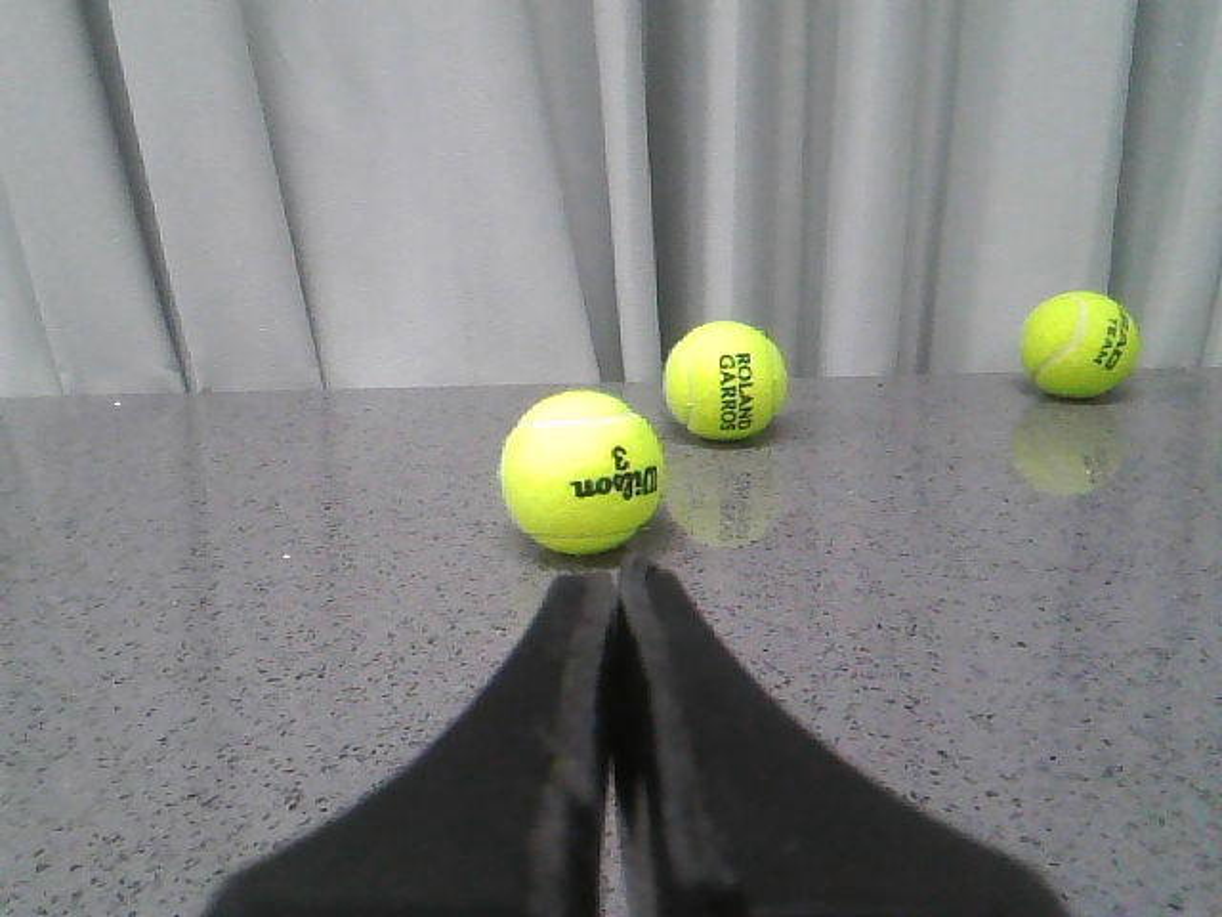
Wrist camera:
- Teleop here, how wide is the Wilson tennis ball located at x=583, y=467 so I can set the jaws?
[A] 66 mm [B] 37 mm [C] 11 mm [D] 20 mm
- A
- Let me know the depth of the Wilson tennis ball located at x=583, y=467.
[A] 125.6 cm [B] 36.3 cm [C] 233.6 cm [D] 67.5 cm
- B
